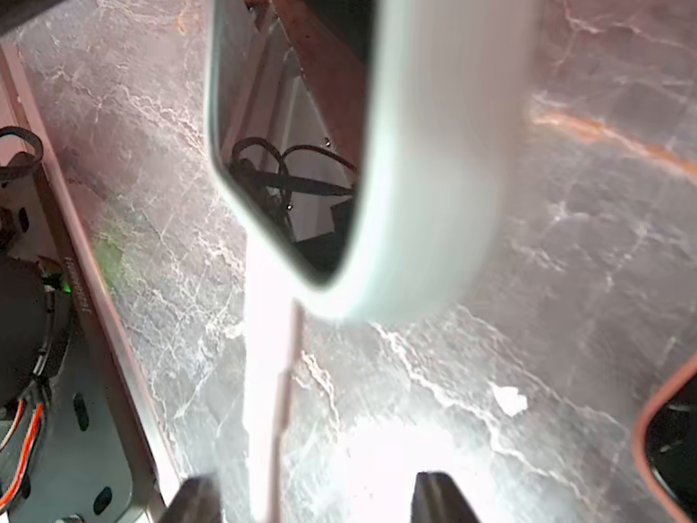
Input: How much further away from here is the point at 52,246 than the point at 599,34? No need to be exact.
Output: Approximately 11 cm.
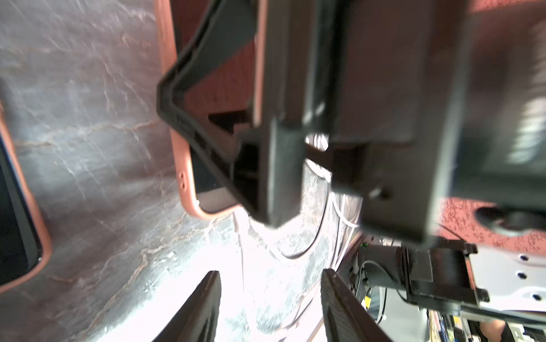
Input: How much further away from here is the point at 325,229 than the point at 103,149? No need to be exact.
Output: Approximately 16 cm.
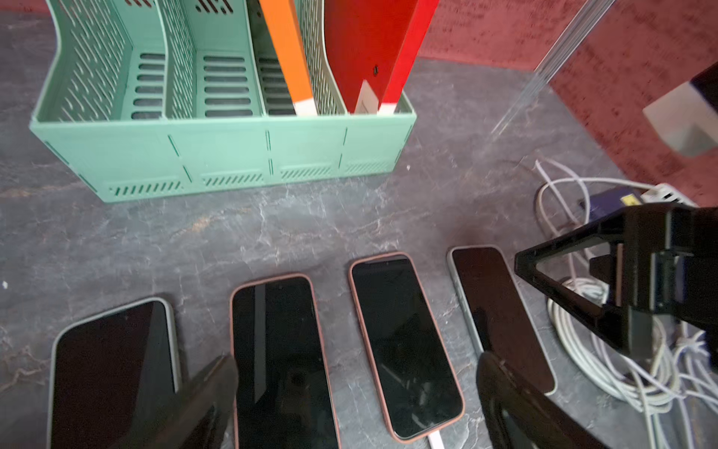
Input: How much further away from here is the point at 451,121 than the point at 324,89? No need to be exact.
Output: Approximately 13 cm.
